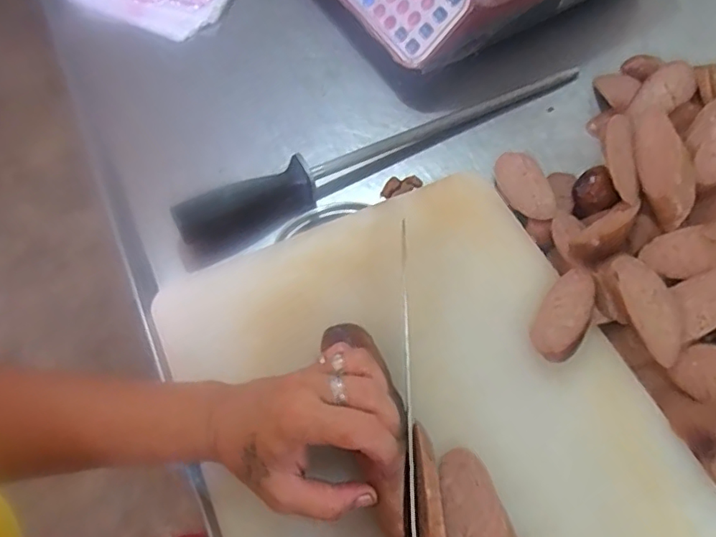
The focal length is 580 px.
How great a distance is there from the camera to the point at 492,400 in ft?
1.297

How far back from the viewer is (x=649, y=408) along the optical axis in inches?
15.41

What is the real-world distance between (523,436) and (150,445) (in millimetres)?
235

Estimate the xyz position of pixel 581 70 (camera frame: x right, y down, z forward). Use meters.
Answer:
(0.228, -0.202, 0.587)

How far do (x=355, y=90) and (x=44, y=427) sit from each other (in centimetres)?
42.1

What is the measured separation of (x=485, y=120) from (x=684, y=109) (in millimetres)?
170

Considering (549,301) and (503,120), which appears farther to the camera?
(503,120)

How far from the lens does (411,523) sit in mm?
327

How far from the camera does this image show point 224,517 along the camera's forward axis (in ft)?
1.232

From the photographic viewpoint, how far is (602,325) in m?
0.422

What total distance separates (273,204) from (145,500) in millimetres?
957

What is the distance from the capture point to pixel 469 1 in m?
0.521

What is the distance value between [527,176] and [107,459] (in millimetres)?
379

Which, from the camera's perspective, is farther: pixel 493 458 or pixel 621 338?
pixel 621 338

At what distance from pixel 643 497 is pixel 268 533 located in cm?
23.8

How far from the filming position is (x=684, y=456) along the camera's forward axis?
1.230ft

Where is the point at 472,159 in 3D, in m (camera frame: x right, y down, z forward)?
(0.110, -0.105, 0.552)

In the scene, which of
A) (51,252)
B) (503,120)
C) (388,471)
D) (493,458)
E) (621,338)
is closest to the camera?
(388,471)

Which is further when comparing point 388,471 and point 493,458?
point 493,458

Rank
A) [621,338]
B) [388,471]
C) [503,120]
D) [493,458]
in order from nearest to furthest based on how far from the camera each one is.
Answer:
[388,471], [493,458], [621,338], [503,120]

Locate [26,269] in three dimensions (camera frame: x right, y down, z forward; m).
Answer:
(-0.847, 0.003, 1.469)

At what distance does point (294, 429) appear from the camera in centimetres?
31.7

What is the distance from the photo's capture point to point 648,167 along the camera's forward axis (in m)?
0.451
